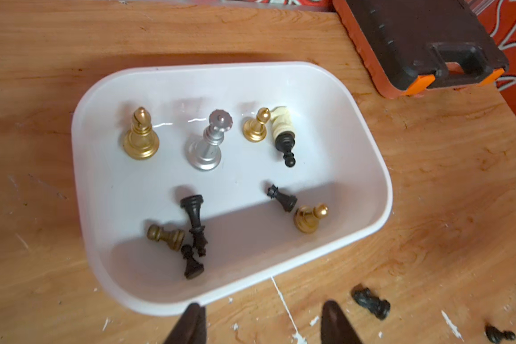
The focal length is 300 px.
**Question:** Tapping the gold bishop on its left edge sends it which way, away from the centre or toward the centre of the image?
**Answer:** Toward the centre

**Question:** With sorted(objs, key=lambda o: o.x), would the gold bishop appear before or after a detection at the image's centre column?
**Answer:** Before

